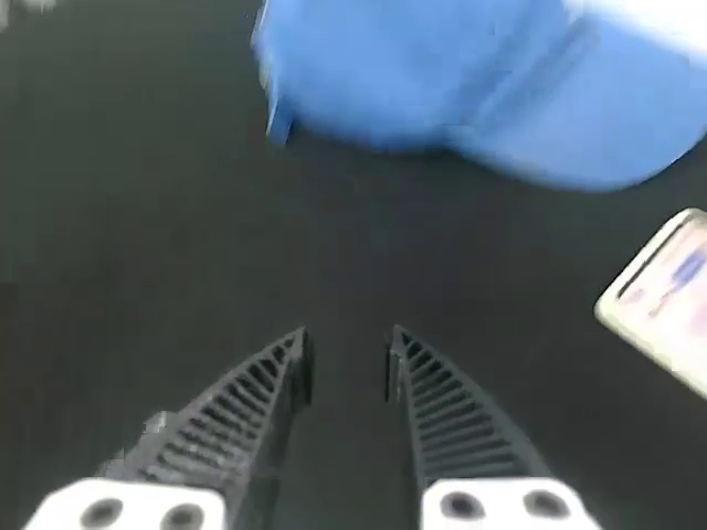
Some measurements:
Looking at this photo, what's the depth of pixel (169, 161)? (Unit: cm) Number only. 27.5
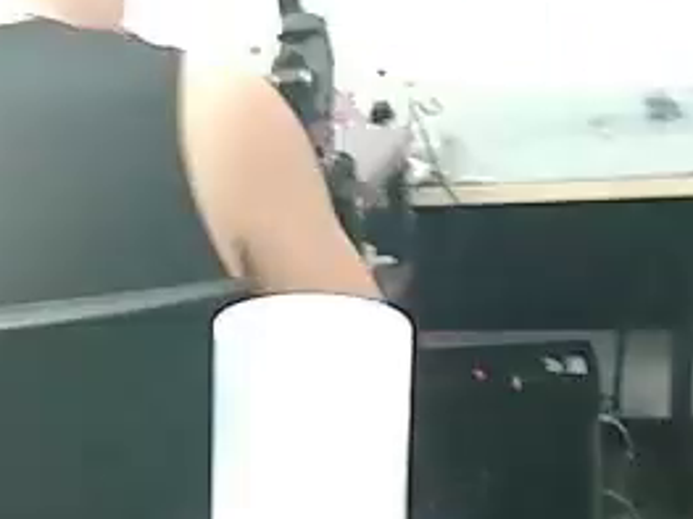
Looking at this photo, what's the depth of pixel (119, 127)? (Unit: cm) Number only. 80.6
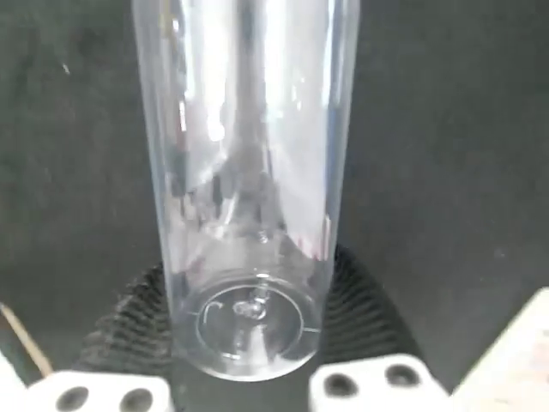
Looking at this photo, what's the depth of pixel (19, 234)? (Unit: cm) Number only. 13.4
